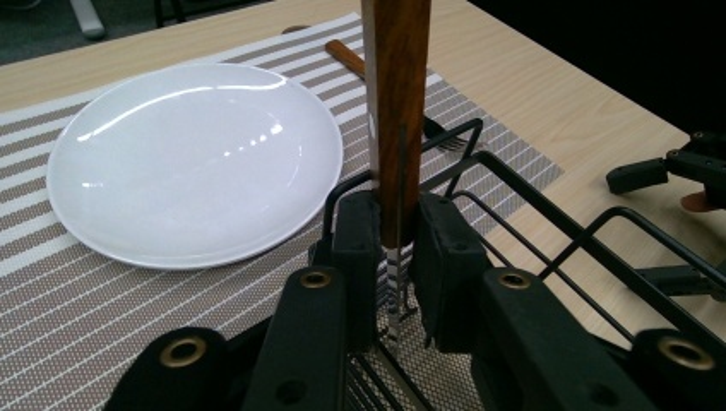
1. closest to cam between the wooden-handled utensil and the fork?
the wooden-handled utensil
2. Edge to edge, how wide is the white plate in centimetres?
19.5 cm
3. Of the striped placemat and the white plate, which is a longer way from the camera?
the white plate
